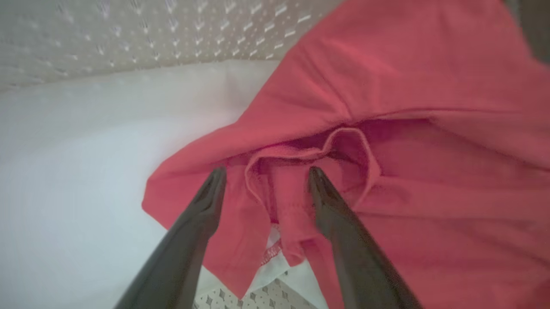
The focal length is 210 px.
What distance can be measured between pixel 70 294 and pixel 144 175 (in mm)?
96

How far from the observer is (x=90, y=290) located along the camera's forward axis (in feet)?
0.451

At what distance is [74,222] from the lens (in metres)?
0.128

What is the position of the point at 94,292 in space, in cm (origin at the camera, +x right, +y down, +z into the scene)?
(-12.5, 10.2, 13.9)

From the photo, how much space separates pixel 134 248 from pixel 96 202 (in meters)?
0.041

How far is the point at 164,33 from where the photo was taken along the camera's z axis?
129 millimetres

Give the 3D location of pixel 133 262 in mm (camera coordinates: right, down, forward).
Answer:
(-101, 83, 147)

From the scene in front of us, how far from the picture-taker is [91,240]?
134 mm

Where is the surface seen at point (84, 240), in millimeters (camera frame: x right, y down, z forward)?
(-124, 61, 132)

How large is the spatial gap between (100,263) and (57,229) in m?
0.035

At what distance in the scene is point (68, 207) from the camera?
0.127m

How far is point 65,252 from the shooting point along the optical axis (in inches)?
5.06

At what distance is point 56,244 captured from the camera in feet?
0.413

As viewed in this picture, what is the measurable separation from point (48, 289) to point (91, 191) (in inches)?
2.87

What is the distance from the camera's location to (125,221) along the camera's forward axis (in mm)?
141

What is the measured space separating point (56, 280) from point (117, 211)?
0.060 metres

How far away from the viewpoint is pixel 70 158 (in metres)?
0.126
